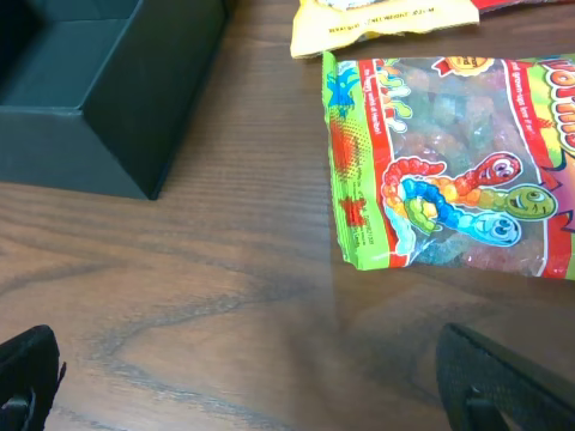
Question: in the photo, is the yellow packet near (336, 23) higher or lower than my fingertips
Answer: The yellow packet near (336, 23) is higher in the photo.

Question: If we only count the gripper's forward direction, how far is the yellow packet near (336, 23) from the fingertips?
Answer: Roughly 21.9 centimetres ahead of the tips.

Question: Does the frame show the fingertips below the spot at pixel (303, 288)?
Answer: Yes.

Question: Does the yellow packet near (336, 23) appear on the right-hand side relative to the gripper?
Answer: yes

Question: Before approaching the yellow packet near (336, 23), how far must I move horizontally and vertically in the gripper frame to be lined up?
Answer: Move the gripper 6.3 centimetres to the right and 8.0 centimetres up.

